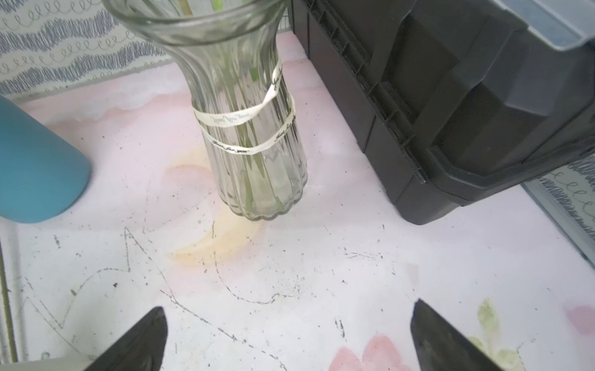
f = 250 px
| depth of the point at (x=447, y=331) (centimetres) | 8.0 |
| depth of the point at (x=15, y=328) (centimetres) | 24.0 |
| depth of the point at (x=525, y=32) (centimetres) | 13.6 |
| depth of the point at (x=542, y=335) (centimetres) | 23.5 |
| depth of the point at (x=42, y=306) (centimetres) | 24.9 |
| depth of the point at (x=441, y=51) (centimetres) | 16.0 |
